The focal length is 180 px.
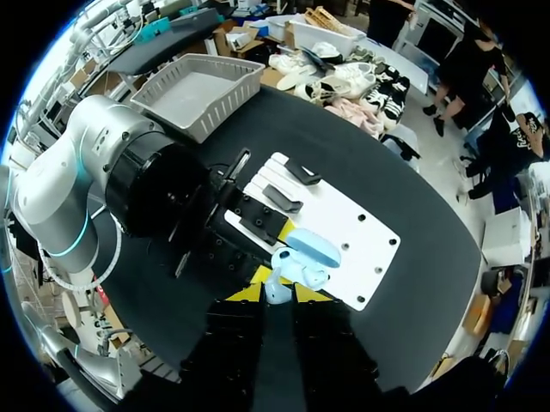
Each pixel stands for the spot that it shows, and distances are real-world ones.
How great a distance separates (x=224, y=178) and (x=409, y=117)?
2086 millimetres

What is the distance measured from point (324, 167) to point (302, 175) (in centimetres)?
6.4

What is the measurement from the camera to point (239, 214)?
0.151 meters

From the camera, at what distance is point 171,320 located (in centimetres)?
26.8

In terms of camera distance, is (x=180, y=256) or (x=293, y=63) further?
(x=293, y=63)

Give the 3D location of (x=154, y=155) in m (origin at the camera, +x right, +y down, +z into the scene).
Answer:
(-0.066, -0.032, 0.076)

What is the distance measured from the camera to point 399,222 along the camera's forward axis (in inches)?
12.15

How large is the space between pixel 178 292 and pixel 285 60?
1.043m

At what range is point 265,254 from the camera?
0.298 meters

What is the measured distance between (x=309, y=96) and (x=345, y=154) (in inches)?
18.16

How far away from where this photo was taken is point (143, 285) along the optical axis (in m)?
0.282

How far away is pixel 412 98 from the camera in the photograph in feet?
4.630

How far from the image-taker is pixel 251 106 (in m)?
0.375

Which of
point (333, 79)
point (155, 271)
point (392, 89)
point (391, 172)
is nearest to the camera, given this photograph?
point (155, 271)

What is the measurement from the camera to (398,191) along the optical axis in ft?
1.062

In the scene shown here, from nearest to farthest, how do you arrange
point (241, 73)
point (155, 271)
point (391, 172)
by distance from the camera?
point (155, 271) < point (391, 172) < point (241, 73)

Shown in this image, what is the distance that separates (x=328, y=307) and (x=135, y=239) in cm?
40.5

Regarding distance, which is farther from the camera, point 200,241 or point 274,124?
point 274,124

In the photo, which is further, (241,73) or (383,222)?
(241,73)

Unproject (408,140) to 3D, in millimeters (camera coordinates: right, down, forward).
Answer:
(1129, -656, 1182)

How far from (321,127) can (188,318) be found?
0.479 m

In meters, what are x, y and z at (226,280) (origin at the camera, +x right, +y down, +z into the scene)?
(-0.090, 0.112, 0.289)

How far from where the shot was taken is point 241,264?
0.146m
